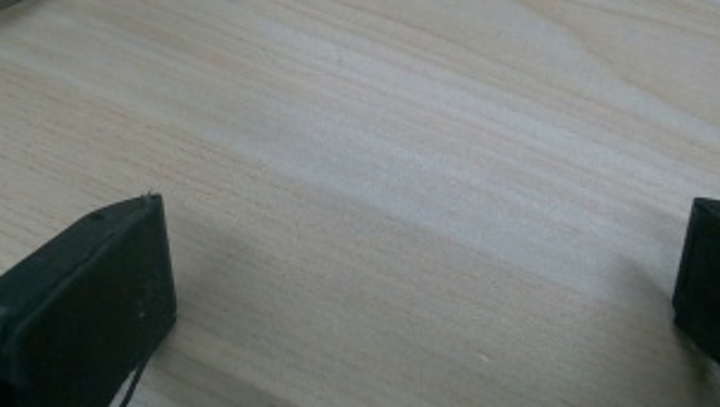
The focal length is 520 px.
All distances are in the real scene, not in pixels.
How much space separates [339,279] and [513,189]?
0.040m

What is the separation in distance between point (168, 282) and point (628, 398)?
0.080m

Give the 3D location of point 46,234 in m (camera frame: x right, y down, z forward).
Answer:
(-0.063, 0.006, 0.107)

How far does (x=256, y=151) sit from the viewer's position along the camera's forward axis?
0.370 ft

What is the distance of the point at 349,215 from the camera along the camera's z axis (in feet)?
0.348

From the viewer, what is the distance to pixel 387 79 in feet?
0.393

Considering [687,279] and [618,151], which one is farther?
[618,151]

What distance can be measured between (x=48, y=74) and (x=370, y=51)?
0.253 ft

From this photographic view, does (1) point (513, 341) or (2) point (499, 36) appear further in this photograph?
(2) point (499, 36)

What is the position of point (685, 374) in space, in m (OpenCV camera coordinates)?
(0.058, 0.030, 0.091)

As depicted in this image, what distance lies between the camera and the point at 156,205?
80mm

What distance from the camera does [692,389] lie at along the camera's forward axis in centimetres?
9.0

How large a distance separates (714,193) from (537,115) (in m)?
0.039

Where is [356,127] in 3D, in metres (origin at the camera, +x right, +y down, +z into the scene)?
(-0.001, -0.017, 0.115)

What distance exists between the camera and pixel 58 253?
0.217ft

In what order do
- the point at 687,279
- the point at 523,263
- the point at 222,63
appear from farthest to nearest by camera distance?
the point at 222,63
the point at 523,263
the point at 687,279

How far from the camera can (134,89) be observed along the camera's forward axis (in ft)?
0.398

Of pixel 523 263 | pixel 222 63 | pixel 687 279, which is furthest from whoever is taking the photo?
pixel 222 63

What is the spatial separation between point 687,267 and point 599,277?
20mm

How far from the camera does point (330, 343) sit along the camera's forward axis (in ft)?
0.314

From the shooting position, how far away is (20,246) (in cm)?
10.6

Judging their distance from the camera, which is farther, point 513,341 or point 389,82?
point 389,82

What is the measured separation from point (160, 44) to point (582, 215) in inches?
4.15
